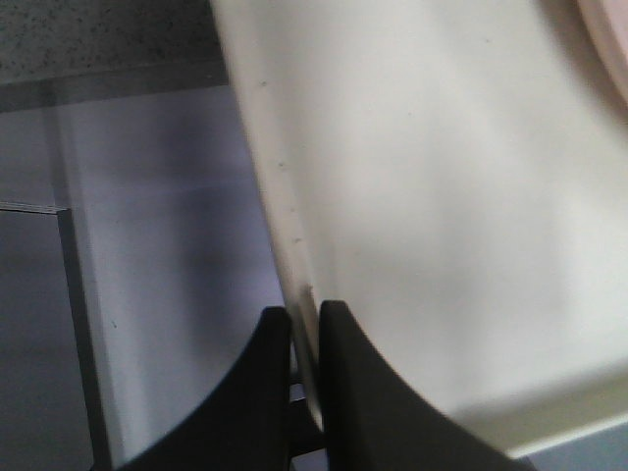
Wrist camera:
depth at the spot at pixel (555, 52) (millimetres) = 150
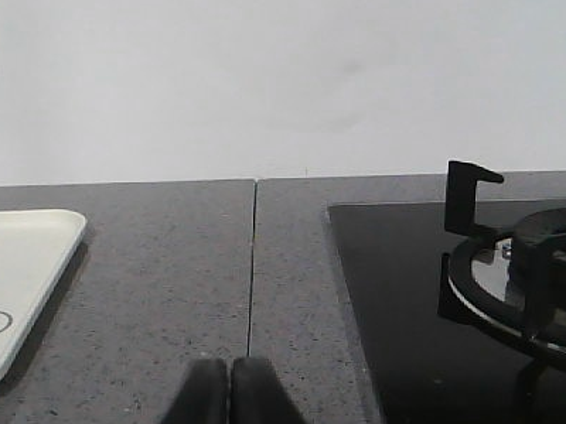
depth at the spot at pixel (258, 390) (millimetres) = 101
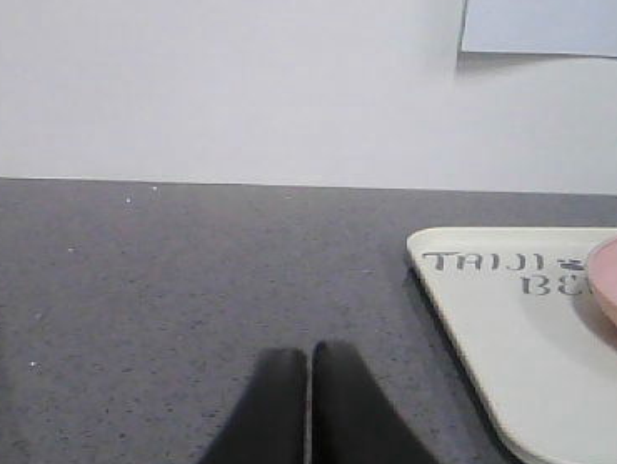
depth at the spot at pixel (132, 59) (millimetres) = 656
